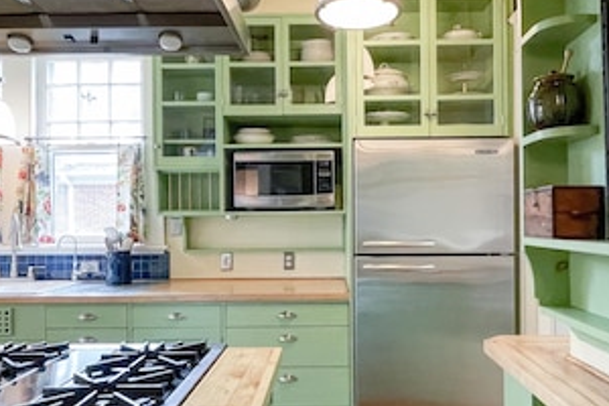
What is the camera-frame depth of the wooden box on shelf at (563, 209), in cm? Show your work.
Edge pixels: (523, 212), (604, 212)
Real size across the view ≈ 18.9 cm
Apparent size = 604 − 523 = 81 px
Focal length ≈ 600 px
Depth = focal length × real size / apparent size = 600 × 18.9 / 81 = 140.0 cm
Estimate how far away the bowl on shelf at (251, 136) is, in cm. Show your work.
Edge pixels: (233, 136), (274, 136)
Real size across the view ≈ 22.1 cm
Apparent size = 274 − 233 = 41 px
Depth = focal length × real size / apparent size = 600 × 22.1 / 41 = 323.4 cm
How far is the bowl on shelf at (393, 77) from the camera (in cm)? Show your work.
Edge pixels: (367, 85), (411, 85)
Real size across the view ≈ 23.0 cm
Apparent size = 411 − 367 = 44 px
Depth = focal length × real size / apparent size = 600 × 23.0 / 44 = 313.6 cm
